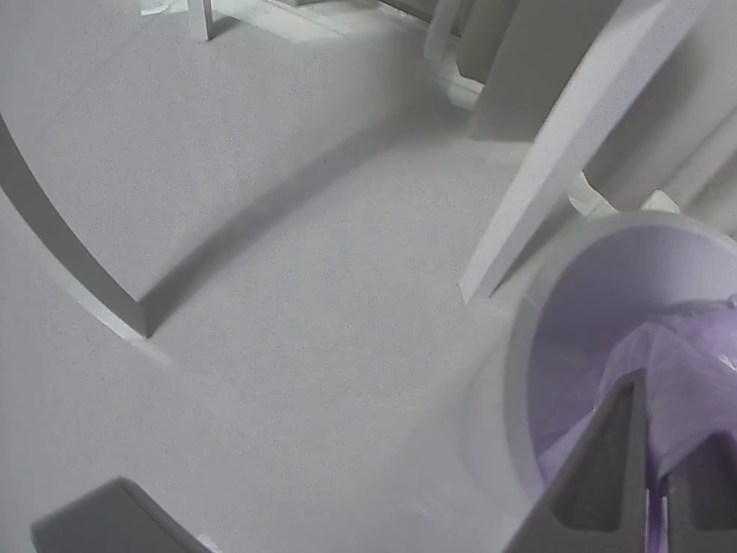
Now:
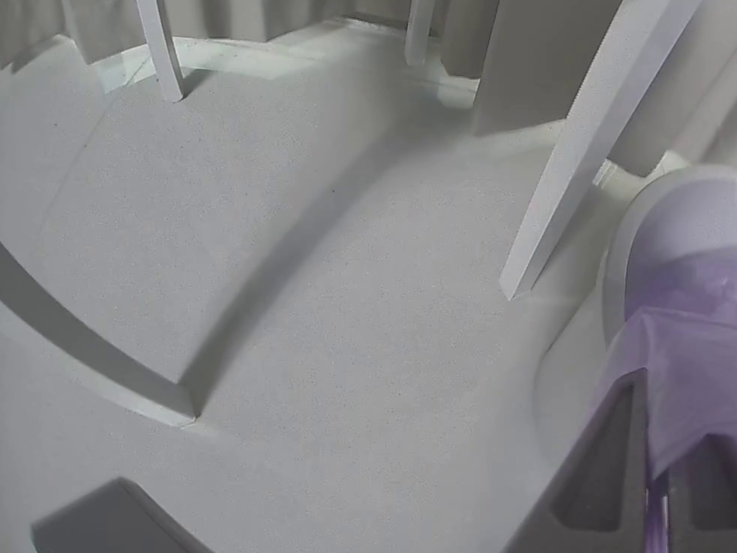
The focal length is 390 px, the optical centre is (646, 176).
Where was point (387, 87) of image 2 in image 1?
[400, 74]
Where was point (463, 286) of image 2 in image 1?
[424, 279]
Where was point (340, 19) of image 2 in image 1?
[371, 0]
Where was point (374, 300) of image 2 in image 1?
[337, 272]
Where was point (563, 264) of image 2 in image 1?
[522, 280]
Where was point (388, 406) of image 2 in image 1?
[325, 375]
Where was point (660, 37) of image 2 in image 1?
[629, 78]
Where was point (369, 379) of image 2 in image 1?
[313, 345]
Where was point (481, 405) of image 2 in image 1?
[414, 396]
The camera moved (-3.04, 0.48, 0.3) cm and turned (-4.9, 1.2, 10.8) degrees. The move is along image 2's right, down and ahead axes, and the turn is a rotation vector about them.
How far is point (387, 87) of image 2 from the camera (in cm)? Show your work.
Same point in image 1: (400, 74)
Lens distortion: too large to triangulate
Estimated depth ~ 46.7 cm
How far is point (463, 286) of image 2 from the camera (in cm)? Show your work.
Same point in image 1: (424, 279)
Lens distortion: too large to triangulate
Estimated depth ~ 36.2 cm
